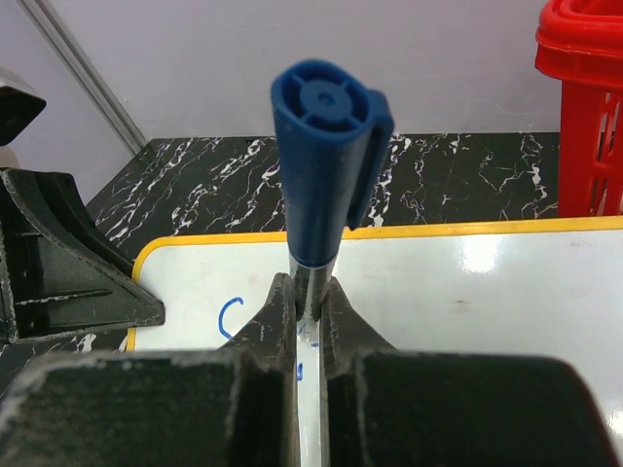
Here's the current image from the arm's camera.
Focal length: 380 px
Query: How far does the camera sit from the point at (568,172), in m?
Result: 0.214 m
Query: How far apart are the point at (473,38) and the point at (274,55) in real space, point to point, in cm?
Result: 25.9 cm
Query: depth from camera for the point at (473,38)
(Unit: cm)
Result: 42.0 cm
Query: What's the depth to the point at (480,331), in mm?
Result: 174 mm
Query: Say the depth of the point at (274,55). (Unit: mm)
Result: 529 mm
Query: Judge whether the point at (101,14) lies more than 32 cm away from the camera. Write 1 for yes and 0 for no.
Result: 1
